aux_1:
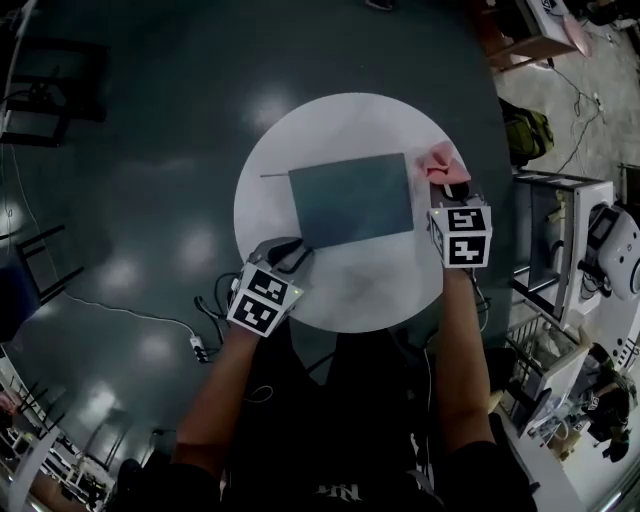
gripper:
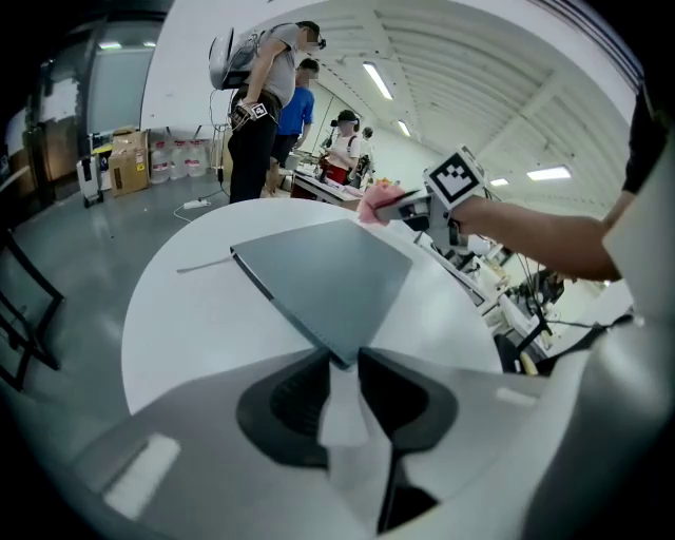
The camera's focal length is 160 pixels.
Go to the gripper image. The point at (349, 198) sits 132.4 cm from the camera.
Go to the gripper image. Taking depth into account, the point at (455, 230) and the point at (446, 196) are 6.3 cm apart.
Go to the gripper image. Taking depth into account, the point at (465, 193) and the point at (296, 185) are 157.9 cm apart.
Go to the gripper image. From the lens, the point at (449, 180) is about 17.1 cm away.
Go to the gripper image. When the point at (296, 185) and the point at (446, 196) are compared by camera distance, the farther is the point at (296, 185).
